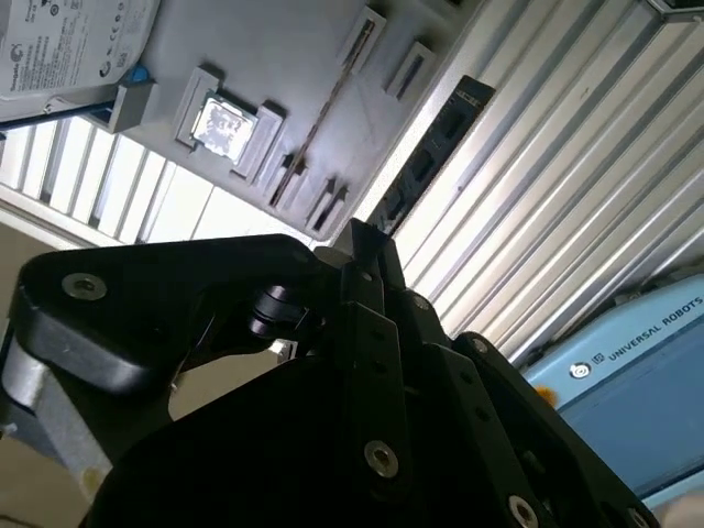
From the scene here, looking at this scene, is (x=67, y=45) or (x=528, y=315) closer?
(x=67, y=45)

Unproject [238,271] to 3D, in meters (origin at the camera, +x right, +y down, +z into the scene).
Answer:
(-0.025, 0.002, 0.095)

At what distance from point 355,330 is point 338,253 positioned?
46 millimetres

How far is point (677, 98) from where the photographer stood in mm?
291

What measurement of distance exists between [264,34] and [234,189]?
10.8 cm

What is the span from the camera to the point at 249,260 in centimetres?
10.0

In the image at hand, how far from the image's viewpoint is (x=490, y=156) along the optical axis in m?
0.31

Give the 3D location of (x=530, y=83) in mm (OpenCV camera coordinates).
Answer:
(121, -121, 290)

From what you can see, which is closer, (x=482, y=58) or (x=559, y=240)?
(x=482, y=58)

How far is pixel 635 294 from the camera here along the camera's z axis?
1.161 feet

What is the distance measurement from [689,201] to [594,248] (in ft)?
0.24

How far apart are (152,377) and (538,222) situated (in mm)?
326

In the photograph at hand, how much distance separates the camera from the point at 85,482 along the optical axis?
0.207ft

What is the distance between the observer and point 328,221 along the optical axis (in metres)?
0.31

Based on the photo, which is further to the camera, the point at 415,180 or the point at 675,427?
the point at 675,427

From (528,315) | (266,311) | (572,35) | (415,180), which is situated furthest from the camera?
(528,315)

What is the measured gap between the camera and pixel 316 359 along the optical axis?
3.50 inches

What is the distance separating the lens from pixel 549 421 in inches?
3.67

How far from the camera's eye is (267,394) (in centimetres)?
7.6

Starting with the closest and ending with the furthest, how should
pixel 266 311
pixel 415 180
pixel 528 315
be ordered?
pixel 266 311 < pixel 415 180 < pixel 528 315

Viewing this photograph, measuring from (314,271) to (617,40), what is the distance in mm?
285

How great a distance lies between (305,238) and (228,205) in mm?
66

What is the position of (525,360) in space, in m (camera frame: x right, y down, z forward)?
(0.160, 0.090, 0.399)
